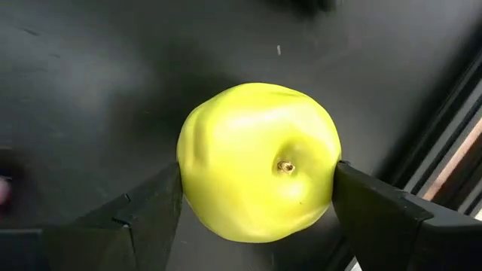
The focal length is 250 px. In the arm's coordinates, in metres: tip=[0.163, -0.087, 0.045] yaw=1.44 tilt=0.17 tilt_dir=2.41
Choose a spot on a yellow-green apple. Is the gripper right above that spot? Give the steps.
Yellow-green apple: at (258, 162)
Where the gripper would land: (263, 176)
Error right in the image ≈ -0.004 m
Error up in the image ≈ 0.011 m
Image right, in the arm's axes = (cos(yaw), sin(yaw)) = (cos(1.44), sin(1.44)) = (0.130, 0.991)
Image up, in the arm's axes = (-sin(yaw), cos(yaw)) = (-0.991, 0.130)
Move = error right × image right + error up × image up = -0.004 × (0.130, 0.991) + 0.011 × (-0.991, 0.130) = (-0.011, -0.003) m
Goal = tip + move = (0.163, -0.087) + (-0.011, -0.003) = (0.152, -0.090) m
Length of the move = √((-0.011)² + (-0.003)²) = 0.011 m
Lined up (within 0.02 m)? 0.011 < 0.02, so yes
